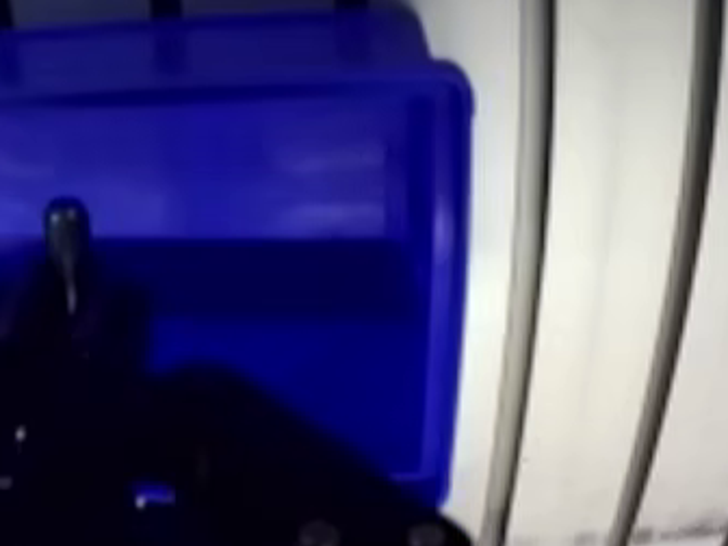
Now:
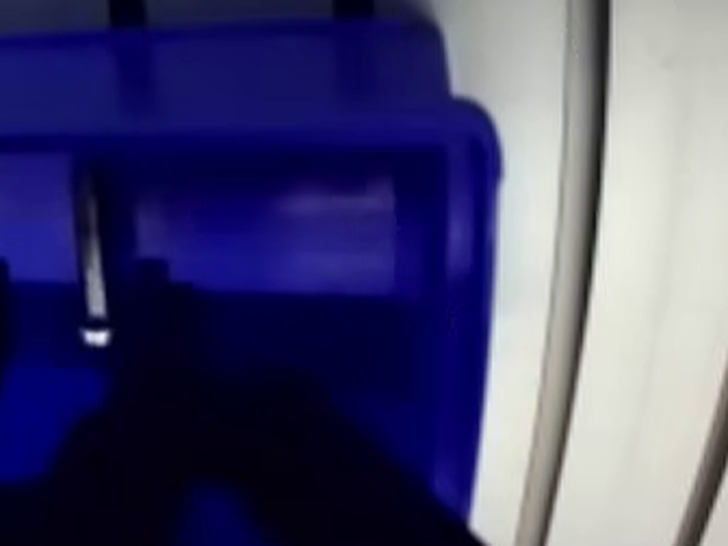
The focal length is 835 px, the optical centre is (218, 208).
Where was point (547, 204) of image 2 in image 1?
[508, 158]
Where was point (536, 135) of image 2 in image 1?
[498, 97]
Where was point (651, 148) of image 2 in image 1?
[591, 110]
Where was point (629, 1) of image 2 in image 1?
out of view
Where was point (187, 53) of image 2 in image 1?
[226, 33]
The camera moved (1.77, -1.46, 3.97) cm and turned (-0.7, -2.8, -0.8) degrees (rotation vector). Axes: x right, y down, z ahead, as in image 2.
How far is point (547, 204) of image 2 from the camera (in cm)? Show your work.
In image 1: (508, 158)
Lens distortion: too large to triangulate
Depth ≈ 17.5 cm
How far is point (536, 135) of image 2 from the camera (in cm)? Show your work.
In image 1: (498, 97)
Lens distortion: too large to triangulate
Depth ≈ 17.0 cm
